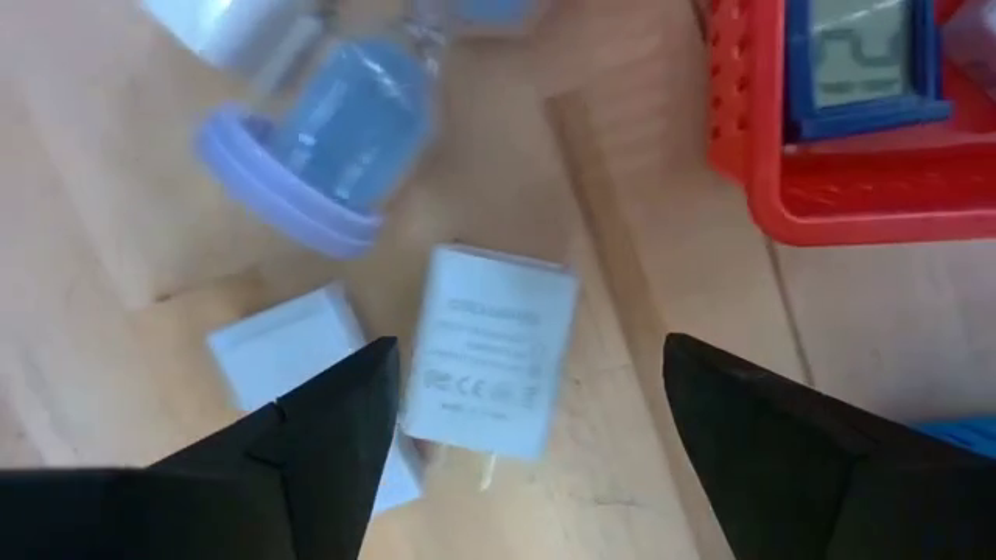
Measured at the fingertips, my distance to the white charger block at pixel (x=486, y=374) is 0.02 meters.
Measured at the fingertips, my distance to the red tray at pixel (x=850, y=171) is 0.08 meters.
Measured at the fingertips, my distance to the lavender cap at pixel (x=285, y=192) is 0.06 meters.
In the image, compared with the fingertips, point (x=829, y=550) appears lower.
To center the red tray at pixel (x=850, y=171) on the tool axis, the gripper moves 0.07 meters to the right and 0.04 meters up.
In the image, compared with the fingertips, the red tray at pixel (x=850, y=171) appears higher.
